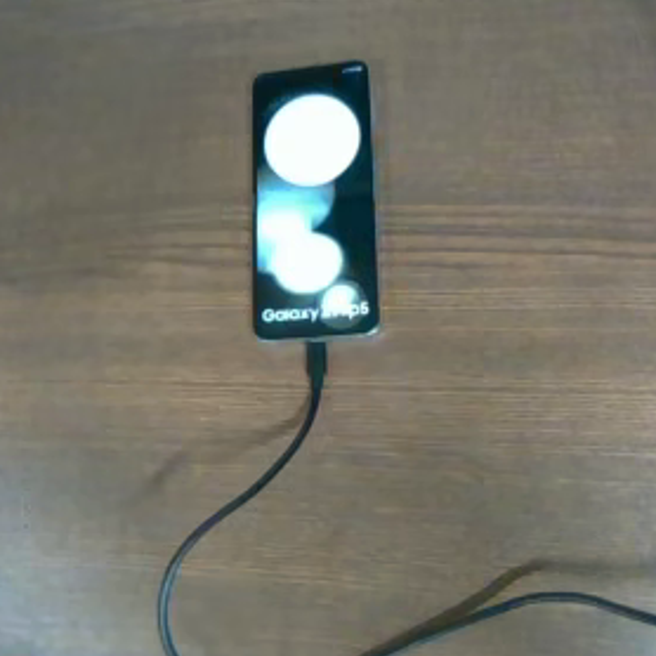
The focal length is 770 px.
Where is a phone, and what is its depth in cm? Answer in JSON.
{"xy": [315, 128], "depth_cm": 45.0}
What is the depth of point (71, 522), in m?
0.43
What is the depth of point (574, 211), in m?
0.41
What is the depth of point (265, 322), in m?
0.43
